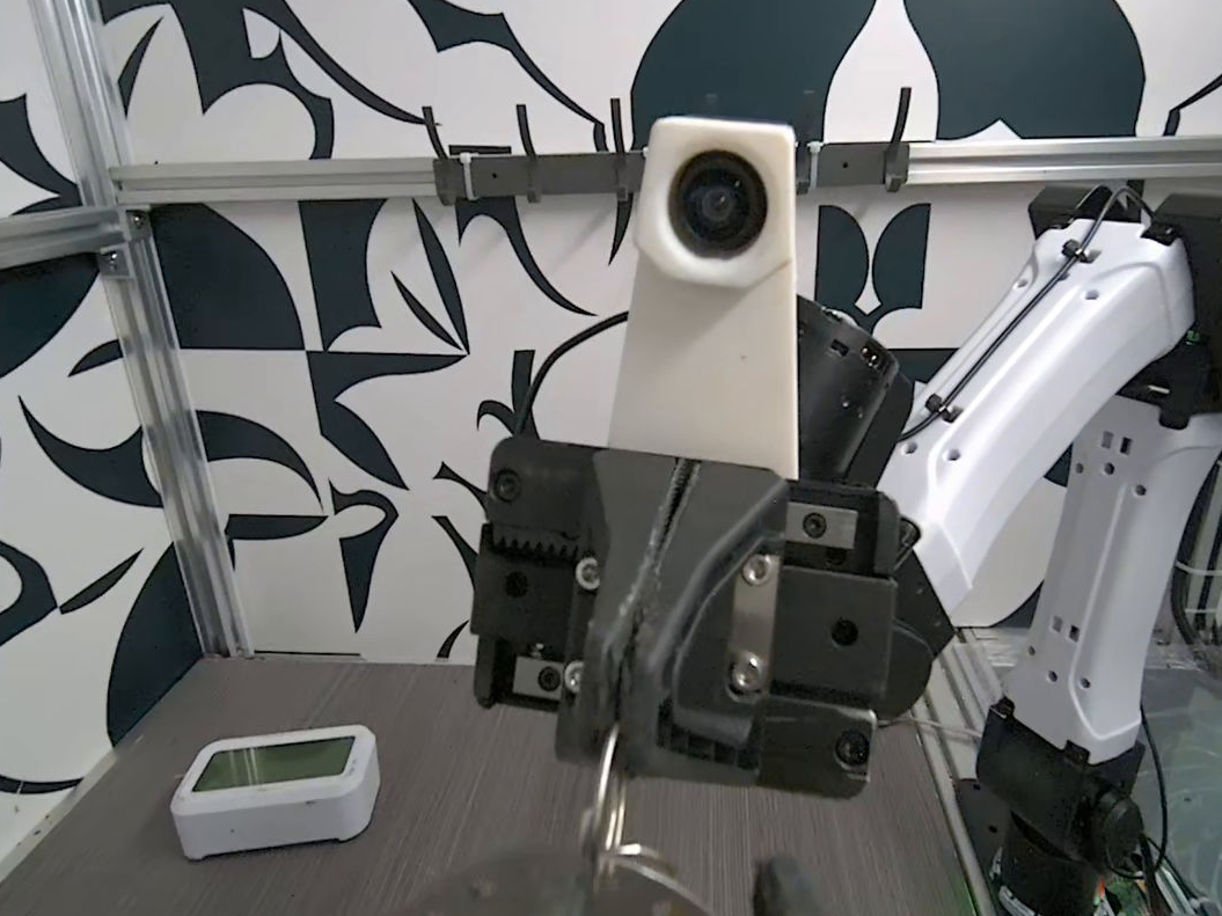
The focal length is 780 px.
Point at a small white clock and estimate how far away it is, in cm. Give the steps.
Position in the image: (270, 791)
Edges: (267, 734), (282, 846)
Span in the image = sqrt((282 - 267)^2 + (846 - 734)^2) = 113 px
Actual span: about 8.3 cm
Depth = focal length * actual span / span in the image = 780 * 8.3 / 113 = 57.3 cm
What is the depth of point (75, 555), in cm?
69.2
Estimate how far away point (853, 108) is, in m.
0.659
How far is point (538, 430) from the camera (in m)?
0.776
